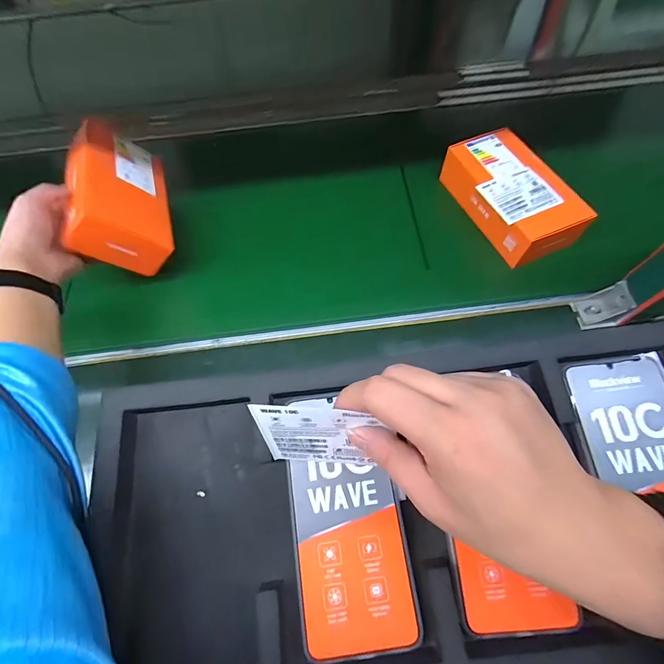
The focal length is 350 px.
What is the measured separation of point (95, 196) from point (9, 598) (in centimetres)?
37.5

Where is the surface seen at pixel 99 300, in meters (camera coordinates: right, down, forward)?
(-0.322, -0.044, 0.491)

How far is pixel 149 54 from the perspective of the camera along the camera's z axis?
1023mm

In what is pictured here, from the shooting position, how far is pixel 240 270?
1.910 feet

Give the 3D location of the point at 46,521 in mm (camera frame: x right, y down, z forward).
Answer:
(-169, 112, 209)

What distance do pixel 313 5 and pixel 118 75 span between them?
0.604 m

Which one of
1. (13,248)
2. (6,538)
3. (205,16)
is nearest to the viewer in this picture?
(6,538)

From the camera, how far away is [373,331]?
1.486ft

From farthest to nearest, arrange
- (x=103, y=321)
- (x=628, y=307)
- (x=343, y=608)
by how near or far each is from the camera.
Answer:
1. (x=103, y=321)
2. (x=628, y=307)
3. (x=343, y=608)

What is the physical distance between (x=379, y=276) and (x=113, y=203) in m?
0.360

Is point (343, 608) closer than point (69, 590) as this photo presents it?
No

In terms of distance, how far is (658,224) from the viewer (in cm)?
90.0

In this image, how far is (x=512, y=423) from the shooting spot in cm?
15.7

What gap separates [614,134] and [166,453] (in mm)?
1366

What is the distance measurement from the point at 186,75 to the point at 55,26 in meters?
0.326

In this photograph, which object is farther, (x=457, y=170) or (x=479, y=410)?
(x=457, y=170)

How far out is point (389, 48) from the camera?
1086 millimetres

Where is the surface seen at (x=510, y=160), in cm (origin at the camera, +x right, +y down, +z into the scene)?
(24.5, -23.5, 48.5)

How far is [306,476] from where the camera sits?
267 mm

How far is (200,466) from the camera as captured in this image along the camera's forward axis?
284 mm

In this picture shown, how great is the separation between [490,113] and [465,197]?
75.6 centimetres

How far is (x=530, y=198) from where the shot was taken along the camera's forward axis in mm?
460
